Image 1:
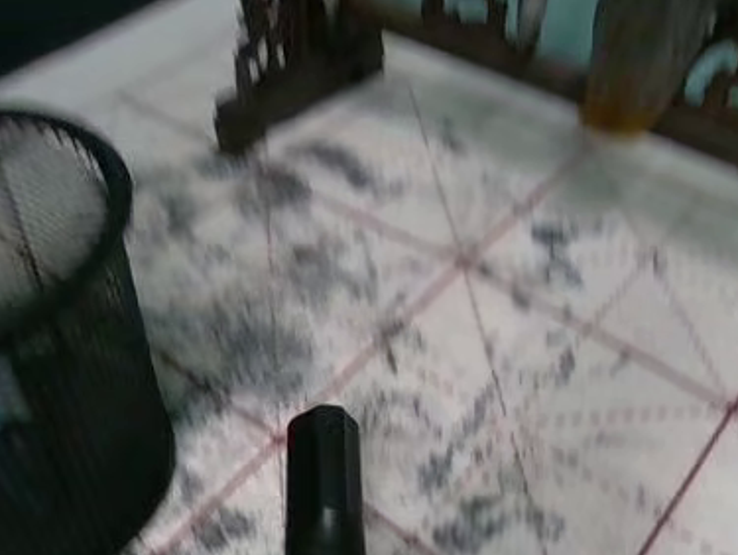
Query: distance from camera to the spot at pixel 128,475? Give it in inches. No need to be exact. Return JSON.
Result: {"answer_in": 8}
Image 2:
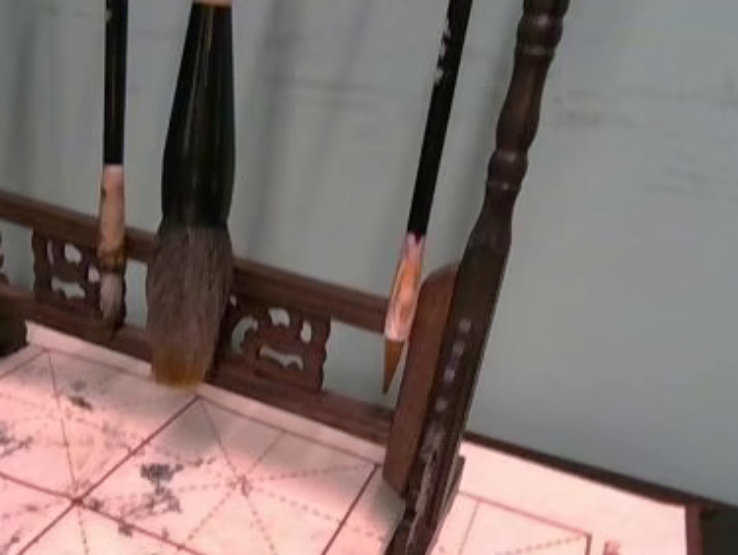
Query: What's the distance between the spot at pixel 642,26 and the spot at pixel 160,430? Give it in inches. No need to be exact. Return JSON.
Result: {"answer_in": 11}
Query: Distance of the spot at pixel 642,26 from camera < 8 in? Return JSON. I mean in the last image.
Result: {"answer": false}
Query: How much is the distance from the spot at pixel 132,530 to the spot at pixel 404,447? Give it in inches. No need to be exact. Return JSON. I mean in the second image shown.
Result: {"answer_in": 5}
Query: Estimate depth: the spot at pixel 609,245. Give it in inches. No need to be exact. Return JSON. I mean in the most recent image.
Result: {"answer_in": 15}
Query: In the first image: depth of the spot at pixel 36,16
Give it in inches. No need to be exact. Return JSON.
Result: {"answer_in": 17}
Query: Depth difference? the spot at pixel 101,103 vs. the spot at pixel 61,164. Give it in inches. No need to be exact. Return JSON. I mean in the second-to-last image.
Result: {"answer_in": 7}
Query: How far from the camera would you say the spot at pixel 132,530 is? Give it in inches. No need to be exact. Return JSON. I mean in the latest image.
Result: {"answer_in": 12}
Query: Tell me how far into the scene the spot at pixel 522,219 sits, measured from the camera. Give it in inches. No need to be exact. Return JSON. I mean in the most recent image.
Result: {"answer_in": 15}
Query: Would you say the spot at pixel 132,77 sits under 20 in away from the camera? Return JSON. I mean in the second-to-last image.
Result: {"answer": true}
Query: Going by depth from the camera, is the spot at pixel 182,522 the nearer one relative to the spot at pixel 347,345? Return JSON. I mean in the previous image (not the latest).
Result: {"answer": true}
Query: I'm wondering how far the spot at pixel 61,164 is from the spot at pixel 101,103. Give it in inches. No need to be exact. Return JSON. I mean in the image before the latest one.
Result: {"answer_in": 7}
